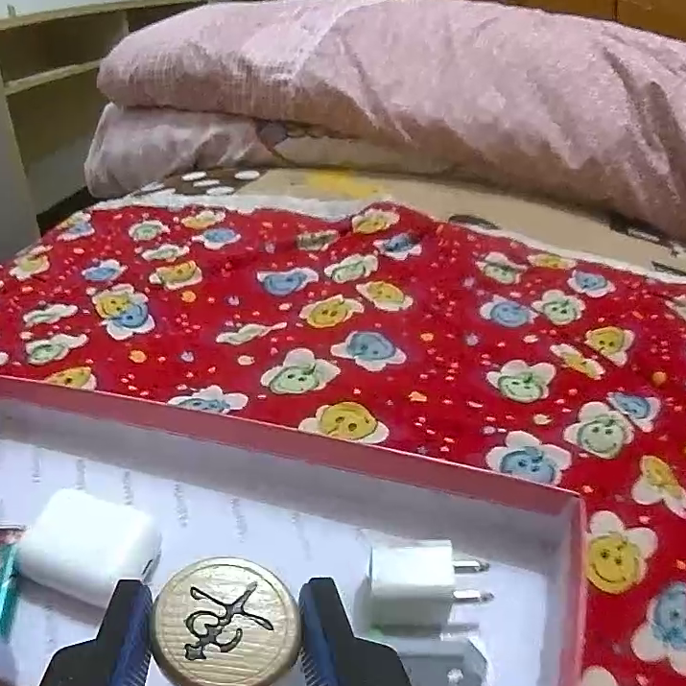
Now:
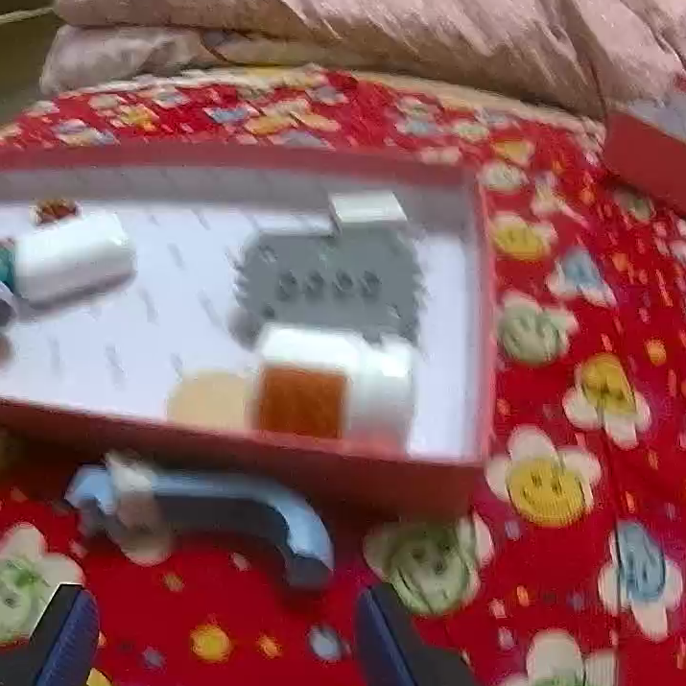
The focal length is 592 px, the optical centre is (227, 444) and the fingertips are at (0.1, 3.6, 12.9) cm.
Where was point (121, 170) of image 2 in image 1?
[146, 431]
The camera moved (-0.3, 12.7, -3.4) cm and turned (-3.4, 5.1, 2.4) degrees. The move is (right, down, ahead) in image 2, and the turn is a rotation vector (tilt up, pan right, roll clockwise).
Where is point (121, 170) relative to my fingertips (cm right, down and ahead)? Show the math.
In image 1: (146, 431)
Lens distortion: too large to triangulate
Estimated depth ≈ 28.9 cm
Right of the camera ≈ -5.7 cm
Down from the camera ≈ -14.7 cm
Offset = (right, down, depth) - fingertips = (-5.7, -14.7, 28.9) - (0.1, 3.6, 12.9) = (-5.8, -18.3, 16.0) cm
Between the fingers? no
